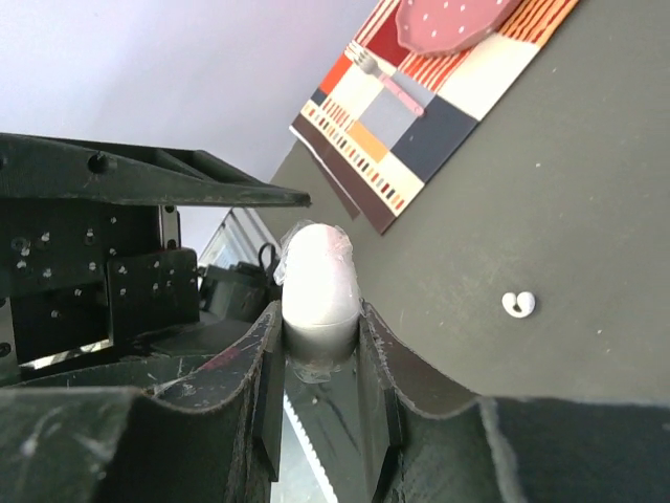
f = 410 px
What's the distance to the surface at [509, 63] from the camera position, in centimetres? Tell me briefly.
The surface at [509, 63] sits 45.5 cm from the camera.
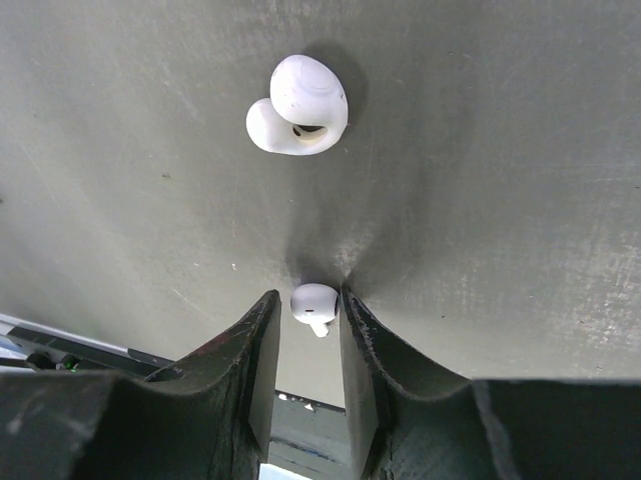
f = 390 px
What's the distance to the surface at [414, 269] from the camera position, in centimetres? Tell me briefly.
The surface at [414, 269] sits 12.7 cm from the camera.
